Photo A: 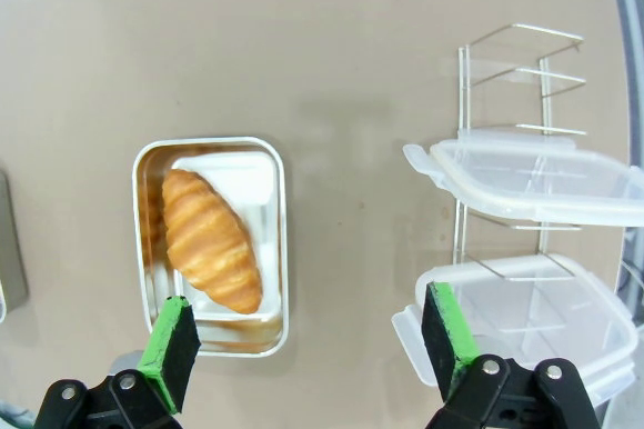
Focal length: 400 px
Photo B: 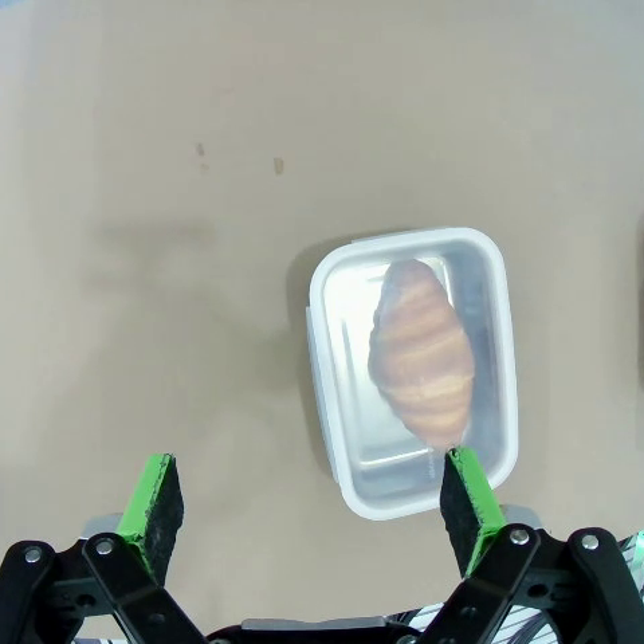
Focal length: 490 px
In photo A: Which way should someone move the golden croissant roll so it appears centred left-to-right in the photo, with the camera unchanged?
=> Right.
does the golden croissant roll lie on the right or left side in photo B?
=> Right.
